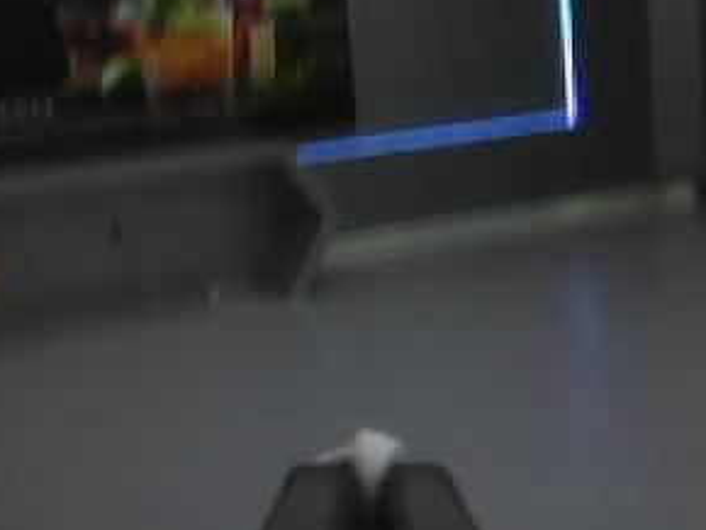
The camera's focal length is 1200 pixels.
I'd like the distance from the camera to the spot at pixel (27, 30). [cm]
about 510 centimeters
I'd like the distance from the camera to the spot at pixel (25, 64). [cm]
about 511 centimeters
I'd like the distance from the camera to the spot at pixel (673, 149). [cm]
about 647 centimeters
